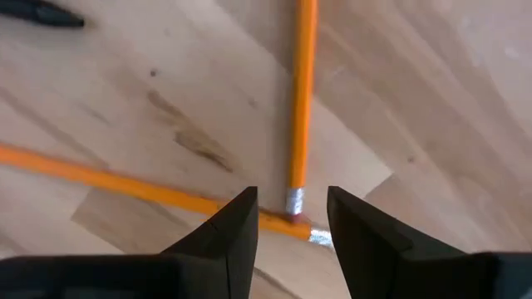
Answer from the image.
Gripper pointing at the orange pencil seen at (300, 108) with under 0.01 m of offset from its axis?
no
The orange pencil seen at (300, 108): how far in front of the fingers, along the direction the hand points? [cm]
1.6 cm ahead.
